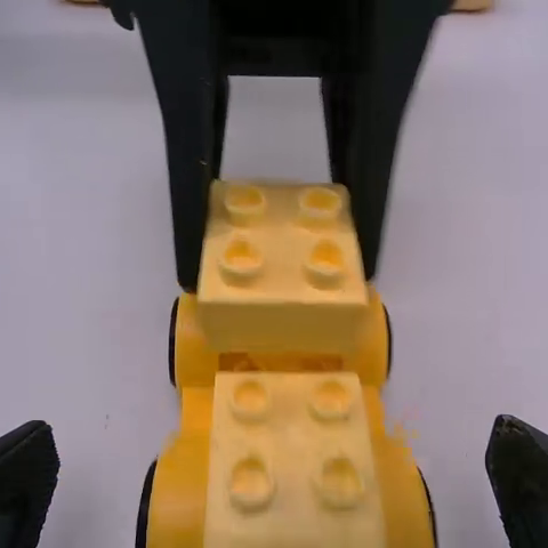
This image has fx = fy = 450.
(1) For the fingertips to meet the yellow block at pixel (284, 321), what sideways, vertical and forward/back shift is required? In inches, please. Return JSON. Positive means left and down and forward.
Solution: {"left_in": -0.1, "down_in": -1.1, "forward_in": 0.2}
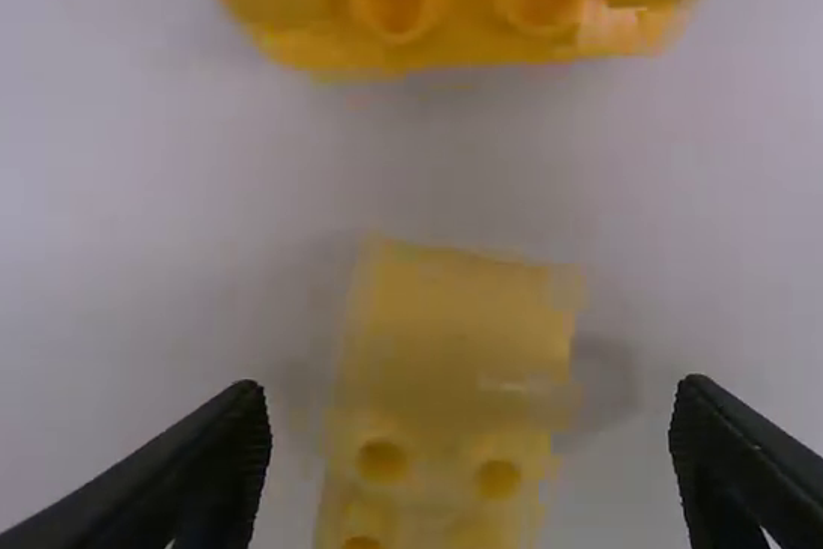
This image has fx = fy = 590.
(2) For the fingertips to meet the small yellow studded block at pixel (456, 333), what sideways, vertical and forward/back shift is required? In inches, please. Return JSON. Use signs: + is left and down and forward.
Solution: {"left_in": 0.1, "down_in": -0.5, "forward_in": 0.1}
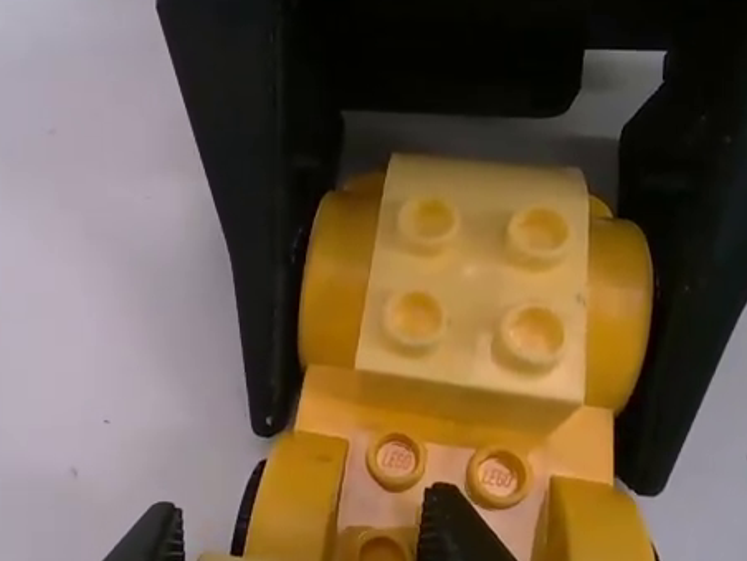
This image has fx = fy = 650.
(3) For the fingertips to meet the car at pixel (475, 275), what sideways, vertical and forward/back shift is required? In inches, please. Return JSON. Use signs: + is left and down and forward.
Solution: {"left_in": -1.1, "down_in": -1.3, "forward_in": 0.8}
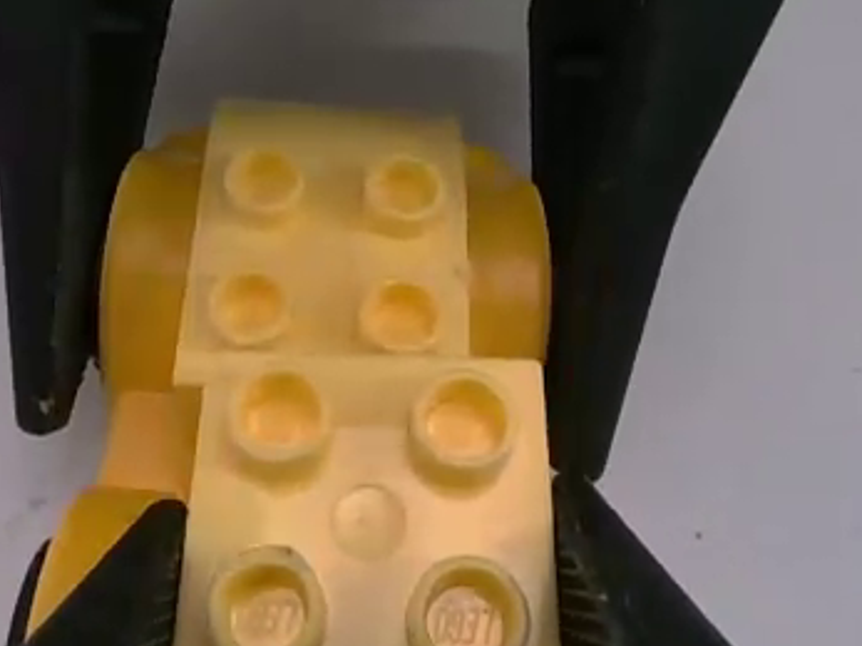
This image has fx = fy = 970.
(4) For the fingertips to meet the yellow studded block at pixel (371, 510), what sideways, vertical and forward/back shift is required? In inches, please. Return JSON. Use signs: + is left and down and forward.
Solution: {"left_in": -0.1, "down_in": -0.4, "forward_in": -0.2}
